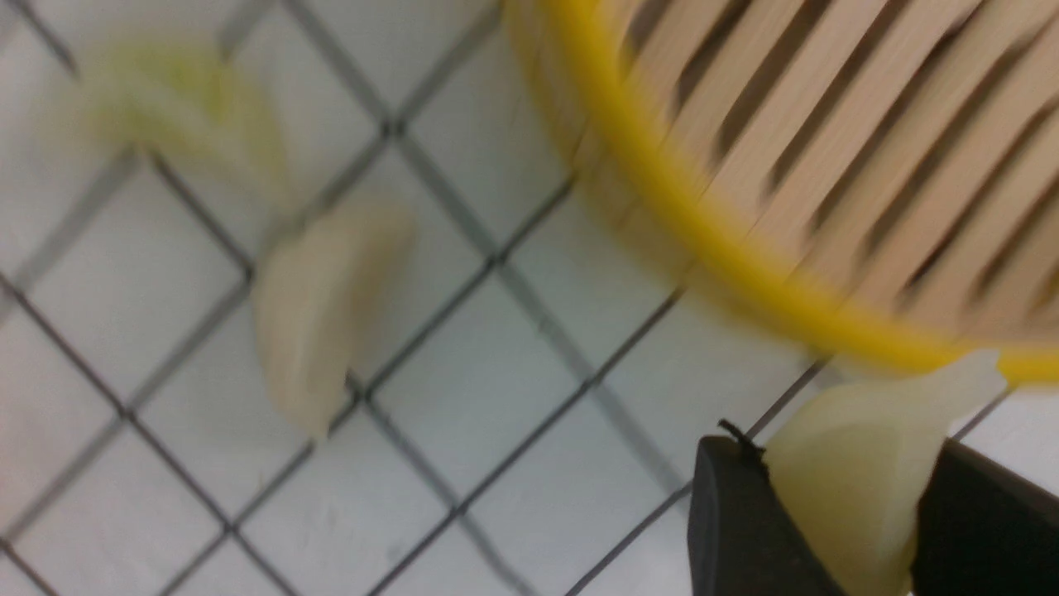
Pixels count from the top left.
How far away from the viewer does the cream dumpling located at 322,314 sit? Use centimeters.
17.8 cm
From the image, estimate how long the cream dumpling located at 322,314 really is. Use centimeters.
5.9 cm
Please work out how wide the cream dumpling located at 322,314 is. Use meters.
0.030 m
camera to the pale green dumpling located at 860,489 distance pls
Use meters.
0.110 m
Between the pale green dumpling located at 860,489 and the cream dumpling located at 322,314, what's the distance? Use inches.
4.8 in
